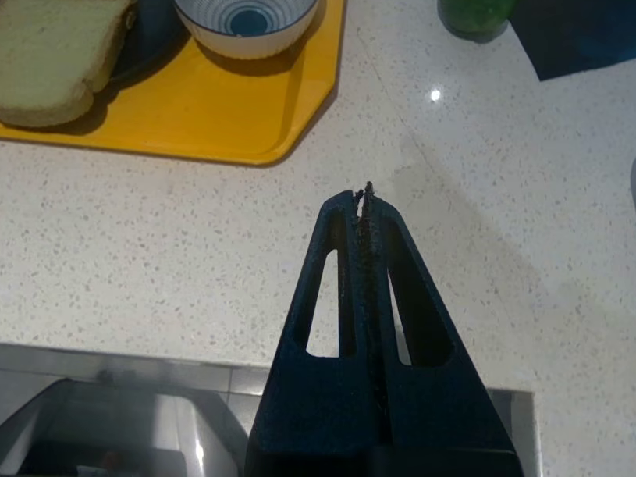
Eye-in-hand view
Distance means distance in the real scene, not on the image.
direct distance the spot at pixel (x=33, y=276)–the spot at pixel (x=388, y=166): 26.6 cm.
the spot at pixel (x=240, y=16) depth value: 40.2 cm.
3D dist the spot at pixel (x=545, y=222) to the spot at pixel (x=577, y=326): 7.7 cm.
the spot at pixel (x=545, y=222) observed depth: 37.6 cm.
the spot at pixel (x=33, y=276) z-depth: 34.7 cm.
